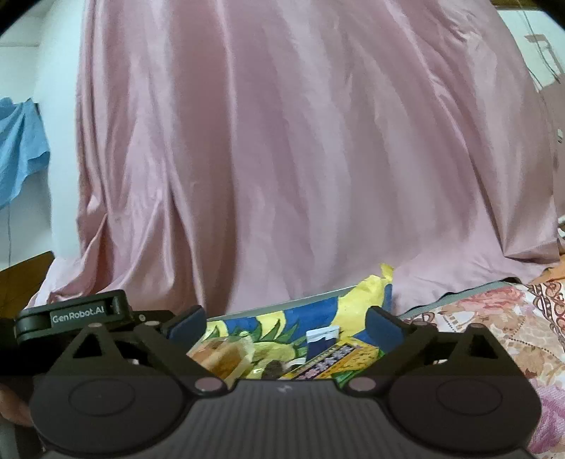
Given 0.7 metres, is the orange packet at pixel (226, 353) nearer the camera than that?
Yep
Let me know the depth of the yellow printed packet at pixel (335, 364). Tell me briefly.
0.222 metres, roughly.
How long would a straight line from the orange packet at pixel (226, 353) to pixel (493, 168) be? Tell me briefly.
Somewhere around 0.507 metres.
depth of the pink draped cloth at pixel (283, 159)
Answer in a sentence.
The depth is 0.458 metres.
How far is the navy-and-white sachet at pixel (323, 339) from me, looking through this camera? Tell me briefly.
Approximately 0.298 metres.
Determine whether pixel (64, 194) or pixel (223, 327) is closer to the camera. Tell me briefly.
pixel (223, 327)
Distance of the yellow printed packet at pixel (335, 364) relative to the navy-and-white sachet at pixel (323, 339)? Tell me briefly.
0.076 metres
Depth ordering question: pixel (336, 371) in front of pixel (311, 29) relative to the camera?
Yep
